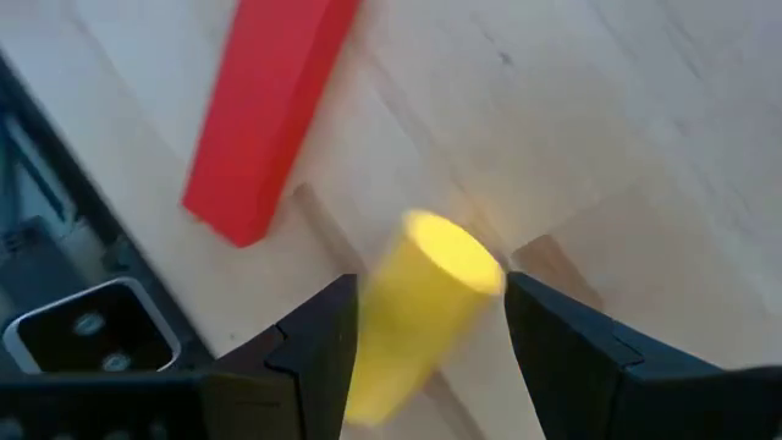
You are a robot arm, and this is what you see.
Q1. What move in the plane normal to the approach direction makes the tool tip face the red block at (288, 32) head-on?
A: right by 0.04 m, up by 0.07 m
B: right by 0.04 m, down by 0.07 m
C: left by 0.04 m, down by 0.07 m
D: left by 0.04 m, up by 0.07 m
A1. D

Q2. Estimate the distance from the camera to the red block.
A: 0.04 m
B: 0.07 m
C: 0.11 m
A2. C

